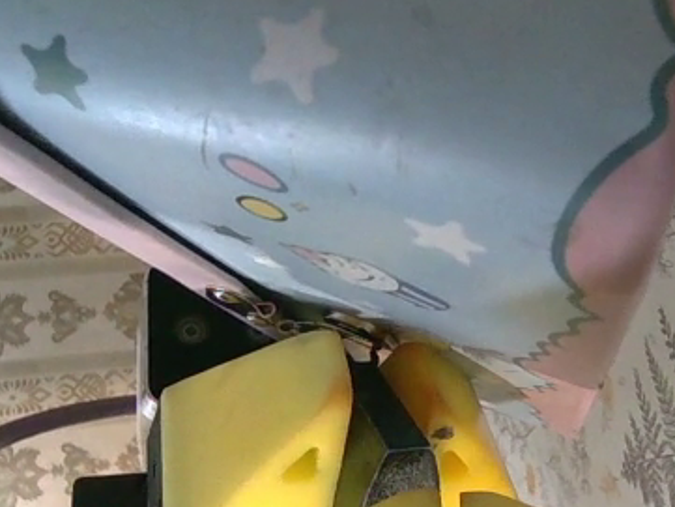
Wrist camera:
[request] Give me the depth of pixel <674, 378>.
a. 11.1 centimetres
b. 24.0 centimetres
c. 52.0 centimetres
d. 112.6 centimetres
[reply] b
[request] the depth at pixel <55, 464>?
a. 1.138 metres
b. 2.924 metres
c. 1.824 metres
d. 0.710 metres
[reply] d
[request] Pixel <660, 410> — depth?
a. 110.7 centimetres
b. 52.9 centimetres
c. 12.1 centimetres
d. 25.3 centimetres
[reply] d
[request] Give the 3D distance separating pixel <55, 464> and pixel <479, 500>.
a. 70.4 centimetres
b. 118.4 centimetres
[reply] a
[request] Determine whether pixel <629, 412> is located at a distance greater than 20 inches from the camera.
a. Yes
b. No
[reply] b
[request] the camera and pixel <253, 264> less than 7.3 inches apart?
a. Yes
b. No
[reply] a
